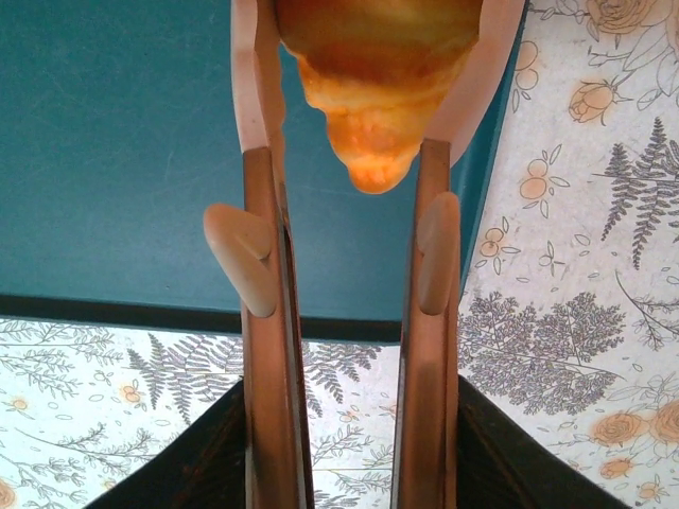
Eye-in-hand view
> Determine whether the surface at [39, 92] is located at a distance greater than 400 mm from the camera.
no
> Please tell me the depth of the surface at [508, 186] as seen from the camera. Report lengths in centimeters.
20.1 cm
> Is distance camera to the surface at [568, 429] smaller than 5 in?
no
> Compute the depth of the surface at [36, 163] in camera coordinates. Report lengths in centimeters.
19.7 cm
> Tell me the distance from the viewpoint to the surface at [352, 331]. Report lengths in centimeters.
22.8 cm
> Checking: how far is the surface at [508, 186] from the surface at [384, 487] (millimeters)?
228 mm
